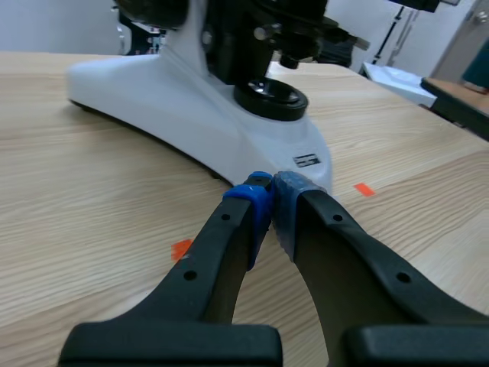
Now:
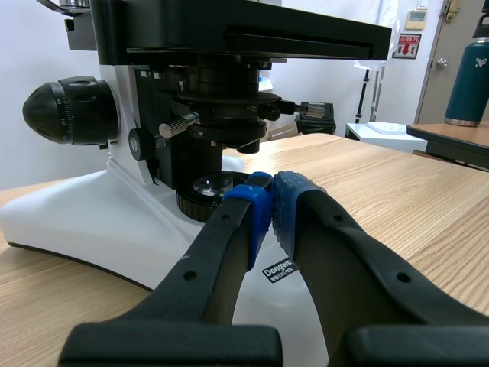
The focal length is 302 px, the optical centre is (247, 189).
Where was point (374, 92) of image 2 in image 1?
[401, 33]
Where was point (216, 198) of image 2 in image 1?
[268, 97]
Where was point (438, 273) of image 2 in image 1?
[408, 198]
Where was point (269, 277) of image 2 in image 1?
[297, 163]
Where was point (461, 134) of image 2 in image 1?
[469, 98]
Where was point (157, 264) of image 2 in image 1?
[208, 140]
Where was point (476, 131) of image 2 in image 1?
[483, 99]
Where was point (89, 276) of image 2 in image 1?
[140, 142]
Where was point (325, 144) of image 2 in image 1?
[341, 77]
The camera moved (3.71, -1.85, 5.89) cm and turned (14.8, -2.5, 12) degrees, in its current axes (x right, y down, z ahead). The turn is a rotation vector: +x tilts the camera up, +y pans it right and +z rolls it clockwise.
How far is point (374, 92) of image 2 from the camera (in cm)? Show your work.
In image 1: (401, 33)
Lens distortion: small
With the camera's turn undone = (401, 33) rotated by (-14.8, 2.5, -12) degrees = (376, 93)
Parallax in x = 376 - 374 = 2 px, too small to triangulate
Estimated depth: about 205.7 cm
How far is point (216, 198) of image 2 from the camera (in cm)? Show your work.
In image 1: (268, 97)
Lens distortion: small
With the camera's turn undone = (268, 97) rotated by (-14.8, 2.5, -12) degrees = (269, 173)
Parallax in x = 269 - 216 = 53 px
Pixels from centre = 269 - 247 = 22 px
Depth = (focal length * move right - pixels from centre * move ahead) / parallax = (302 * 3.71 - 22 * 5.89) / 53 = (1120.42 - 129.58) / 53 = 990.84 / 53 = 18.7 cm
